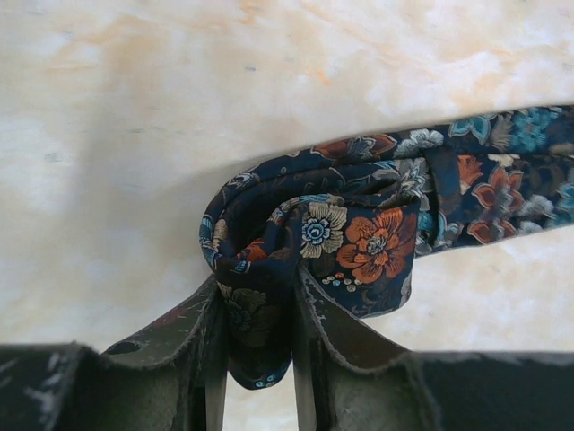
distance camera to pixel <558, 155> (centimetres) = 22
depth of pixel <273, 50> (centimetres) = 15
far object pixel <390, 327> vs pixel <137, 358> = pixel <390, 327>
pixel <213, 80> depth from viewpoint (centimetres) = 14
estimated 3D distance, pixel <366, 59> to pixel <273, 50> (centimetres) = 4
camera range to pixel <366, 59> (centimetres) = 17
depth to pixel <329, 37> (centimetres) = 16
